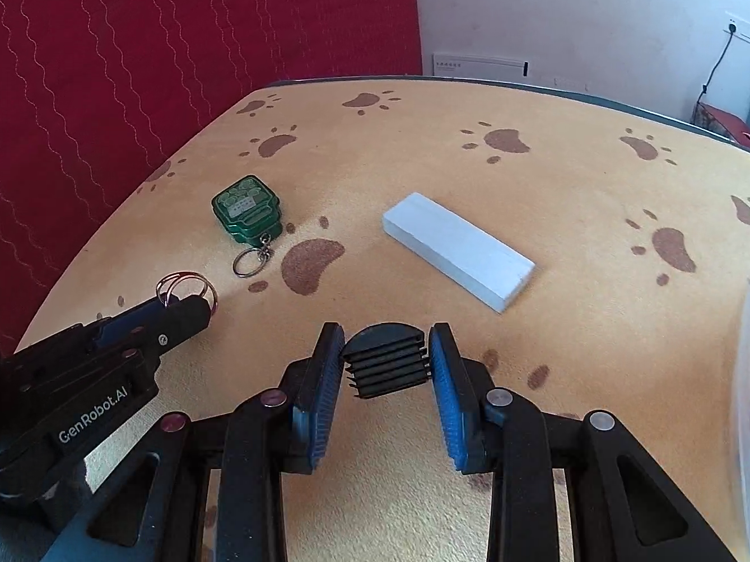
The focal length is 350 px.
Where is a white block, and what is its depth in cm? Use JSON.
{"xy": [478, 262], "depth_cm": 17.7}
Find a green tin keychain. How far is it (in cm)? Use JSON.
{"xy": [248, 209], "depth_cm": 22.7}
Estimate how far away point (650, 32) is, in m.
0.867
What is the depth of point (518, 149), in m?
0.271
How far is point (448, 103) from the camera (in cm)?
34.1
